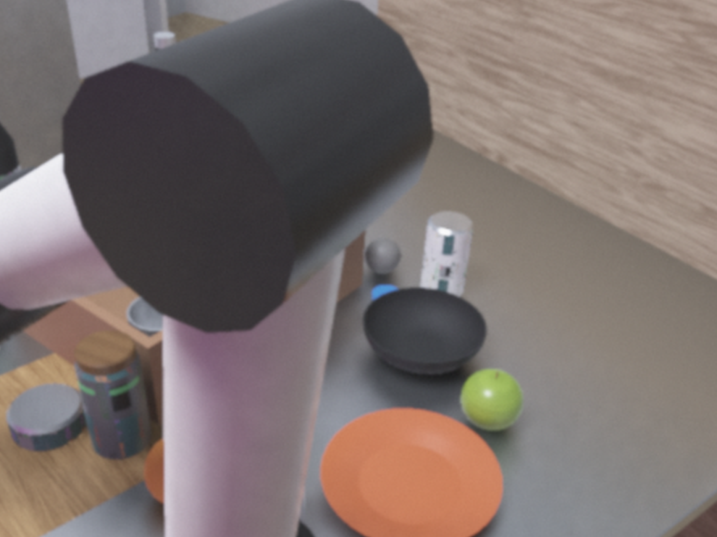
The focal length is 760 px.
true distance the can near (x=446, y=252) to the bowl near (x=423, y=329) (centimeters) ... 11.7
far object the can near (x=446, y=252) vs the plate near (x=410, y=478) ... can
estimated depth of the spot at (x=498, y=236) (centimeters) ... 132.5
